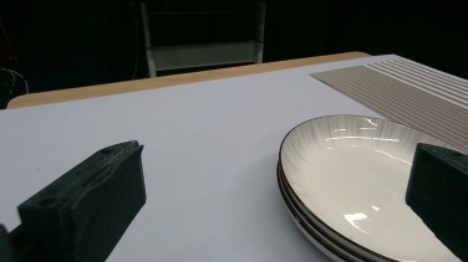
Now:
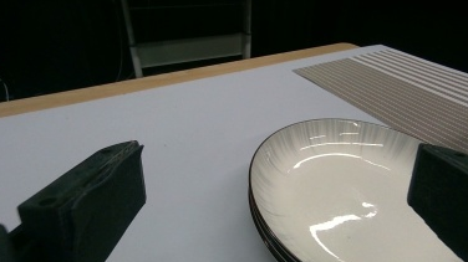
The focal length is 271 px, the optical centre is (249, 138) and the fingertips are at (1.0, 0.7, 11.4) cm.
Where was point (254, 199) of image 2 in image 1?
[285, 179]
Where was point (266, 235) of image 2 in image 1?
[299, 211]
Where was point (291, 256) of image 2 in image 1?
[323, 224]
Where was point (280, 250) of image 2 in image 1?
[313, 222]
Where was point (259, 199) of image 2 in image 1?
[289, 180]
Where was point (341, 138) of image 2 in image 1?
[360, 132]
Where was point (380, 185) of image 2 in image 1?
[397, 175]
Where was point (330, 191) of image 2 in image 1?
[352, 178]
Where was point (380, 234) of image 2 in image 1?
[399, 216]
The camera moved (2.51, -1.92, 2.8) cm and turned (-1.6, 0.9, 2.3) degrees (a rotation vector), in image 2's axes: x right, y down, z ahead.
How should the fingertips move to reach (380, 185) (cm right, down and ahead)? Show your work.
Match in image 1: (397, 175)
Lens distortion: small
Corrected for the turn = (397, 175) rotated by (1.6, -0.9, -2.3) degrees = (392, 161)
Parallax in y = 161 - 185 = -24 px
Pixels from centre = 161 - 138 = 23 px
Depth = (focal length * move down - pixels from centre * move ahead) / parallax = (271 * (-1.92) - 23 * 2.8) / (-24) = (-520.32 - 64.4) / (-24) = -584.72 / (-24) = 24.4 cm
Right of the camera = (x - centre x) * depth / focal length = (380 - 249) * 24.4 / 271 = 11.8 cm
Down from the camera = (y - centre y) * depth / focal length = (185 - 138) * 24.4 / 271 = 4.2 cm
From the fingertips = (right, down, depth) - fingertips = (11.8, 4.2, 24.4) - (1.0, 0.7, 11.4) = (10.8, 3.5, 13.0) cm
Would the fingertips close on that exact spot? no
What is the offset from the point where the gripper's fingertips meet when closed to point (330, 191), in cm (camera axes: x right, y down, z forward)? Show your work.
Match in image 1: (352, 178)
Lens distortion: small
Corrected for the turn = (352, 178) rotated by (1.6, -0.9, -2.3) degrees = (348, 166)
Parallax in y = 166 - 191 = -25 px
Pixels from centre = 166 - 138 = 28 px
Depth = (focal length * move down - pixels from centre * move ahead) / parallax = (271 * (-1.92) - 28 * 2.8) / (-25) = (-520.32 - 78.4) / (-25) = -598.72 / (-25) = 23.9 cm
Right of the camera = (x - centre x) * depth / focal length = (330 - 249) * 23.9 / 271 = 7.1 cm
Down from the camera = (y - centre y) * depth / focal length = (191 - 138) * 23.9 / 271 = 4.7 cm
From the fingertips = (right, down, depth) - fingertips = (7.1, 4.7, 23.9) - (1.0, 0.7, 11.4) = (6.1, 4.0, 12.5) cm
Would the fingertips close on that exact spot? no
